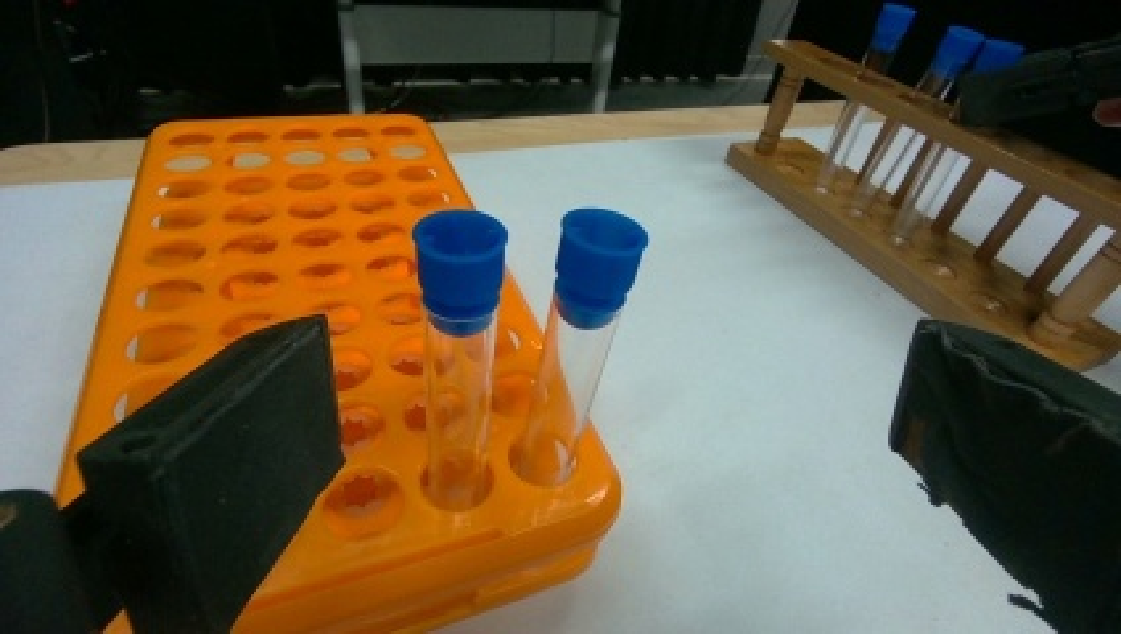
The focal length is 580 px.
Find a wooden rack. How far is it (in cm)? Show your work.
Position in the image: (950, 276)
Endpoints: (900, 293), (972, 131)
Apparent span = √((972 − 900)² + (293 − 131)²) = 177 px
Physical span ≈ 8.7 cm
Depth = focal length × physical span / apparent span = 580 × 8.7 / 177 = 28.5 cm
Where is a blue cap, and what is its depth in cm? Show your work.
Position in the image: (456, 236)
Endpoints: (460, 212), (460, 334)
Apparent span = 334 − 212 = 122 px
Physical span ≈ 2.2 cm
Depth = focal length × physical span / apparent span = 580 × 2.2 / 122 = 10.5 cm
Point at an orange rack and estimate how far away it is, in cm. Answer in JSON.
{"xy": [278, 204], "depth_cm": 22.2}
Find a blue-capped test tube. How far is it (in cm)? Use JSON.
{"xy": [604, 239], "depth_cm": 10.9}
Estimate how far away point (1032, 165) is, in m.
0.25
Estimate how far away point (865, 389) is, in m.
0.26
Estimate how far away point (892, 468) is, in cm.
22.2
